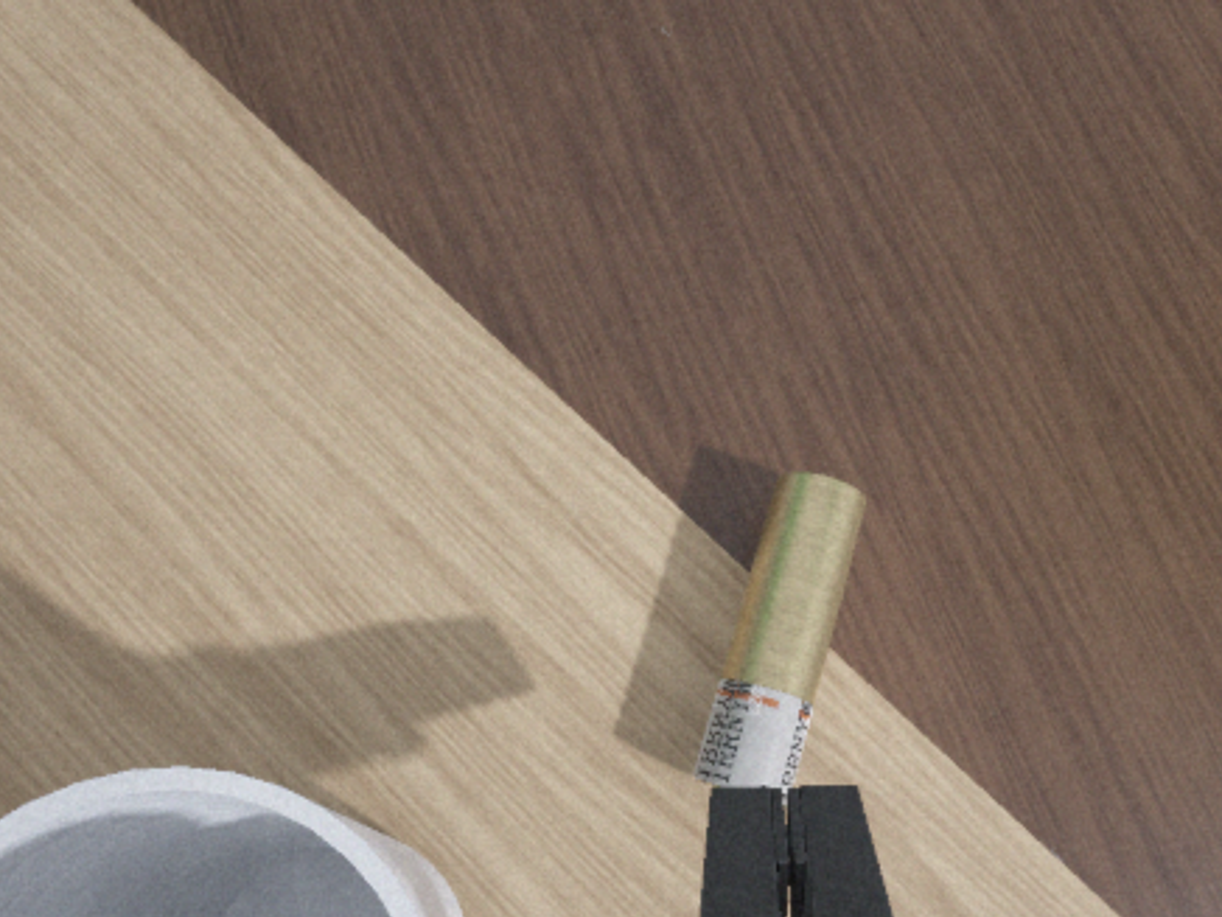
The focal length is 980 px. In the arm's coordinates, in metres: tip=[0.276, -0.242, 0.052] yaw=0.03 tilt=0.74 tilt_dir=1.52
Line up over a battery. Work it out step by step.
Battery: pixel (783, 635)
Spot straight below the gripper: (749, 809)
Gap right in the image ≈ 0.006 m
Gap up in the image ≈ 0.036 m
Image right, in the arm's axes = (cos(yaw), sin(yaw)) = (cos(0.03), sin(0.03)) = (1.000, 0.030)
Image up, in the arm's axes = (-sin(yaw), cos(yaw)) = (-0.030, 1.000)
Move = gap right × image right + gap up × image up = 0.006 × (1.000, 0.030) + 0.036 × (-0.030, 1.000) = (0.005, 0.036) m
New position = tip + move = (0.276, -0.242) + (0.005, 0.036) = (0.281, -0.206) m
Length of the move = √(0.005² + 0.036²) = 0.036 m
Lined up to begin with (within 0.02 m)? 0.036 ≥ 0.02, so no
